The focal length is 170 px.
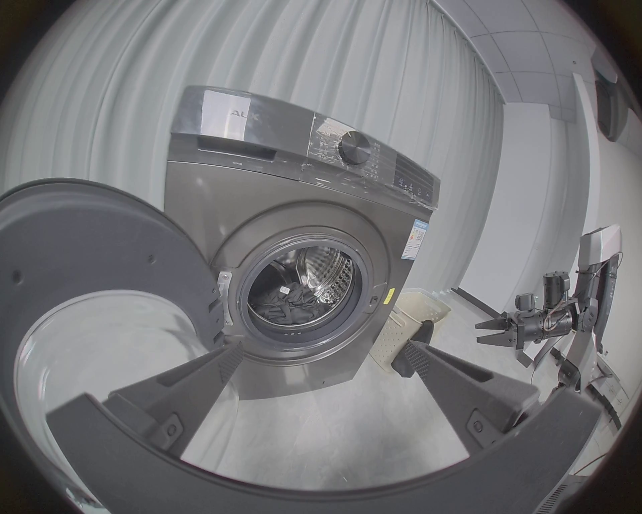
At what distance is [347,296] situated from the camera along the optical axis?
0.507m

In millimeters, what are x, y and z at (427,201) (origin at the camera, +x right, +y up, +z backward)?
(269, 137, -385)

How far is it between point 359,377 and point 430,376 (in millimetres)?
810

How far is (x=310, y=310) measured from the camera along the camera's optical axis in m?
0.553

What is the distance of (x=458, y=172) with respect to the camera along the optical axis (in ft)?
3.828

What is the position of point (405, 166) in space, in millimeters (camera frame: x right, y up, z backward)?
(187, 198, -336)

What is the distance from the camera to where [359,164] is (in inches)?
11.36

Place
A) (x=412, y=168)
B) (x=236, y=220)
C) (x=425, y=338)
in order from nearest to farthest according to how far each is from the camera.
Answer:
(x=236, y=220) < (x=412, y=168) < (x=425, y=338)

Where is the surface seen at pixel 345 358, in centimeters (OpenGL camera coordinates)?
(8.6, -35.6, -55.0)

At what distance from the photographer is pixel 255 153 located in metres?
0.231

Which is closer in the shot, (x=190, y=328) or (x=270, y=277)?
(x=190, y=328)

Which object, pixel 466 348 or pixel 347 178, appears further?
pixel 466 348

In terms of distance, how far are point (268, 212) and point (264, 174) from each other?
0.065m

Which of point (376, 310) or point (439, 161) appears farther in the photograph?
point (439, 161)

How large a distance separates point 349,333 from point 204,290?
42.8 centimetres

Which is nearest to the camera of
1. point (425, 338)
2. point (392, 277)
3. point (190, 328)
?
point (190, 328)

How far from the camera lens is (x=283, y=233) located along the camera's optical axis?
1.026ft

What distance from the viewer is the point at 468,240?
166.8 cm

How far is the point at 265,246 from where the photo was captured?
31.0cm

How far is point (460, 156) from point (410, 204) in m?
1.434

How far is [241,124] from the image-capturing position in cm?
20.1

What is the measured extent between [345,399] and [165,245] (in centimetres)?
78.8

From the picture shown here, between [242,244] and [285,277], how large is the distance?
1.276ft
